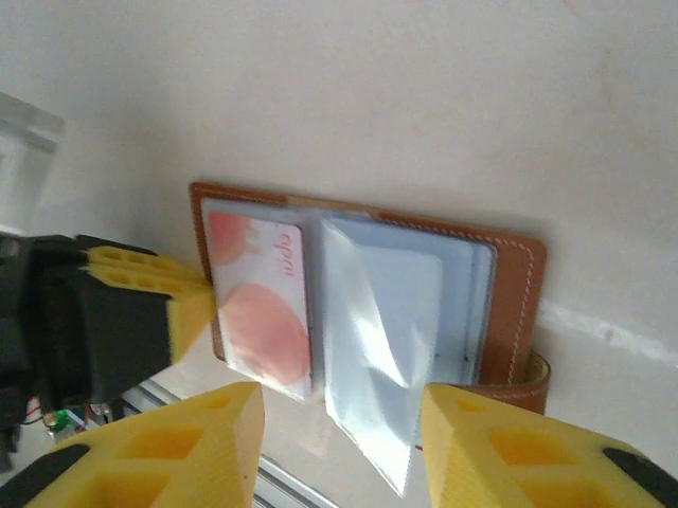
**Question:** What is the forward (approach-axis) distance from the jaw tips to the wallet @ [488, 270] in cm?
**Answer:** Something like 4.9 cm.

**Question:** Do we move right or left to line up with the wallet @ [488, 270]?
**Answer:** The wallet @ [488, 270]? right.

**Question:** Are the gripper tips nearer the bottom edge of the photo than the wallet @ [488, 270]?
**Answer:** Yes.

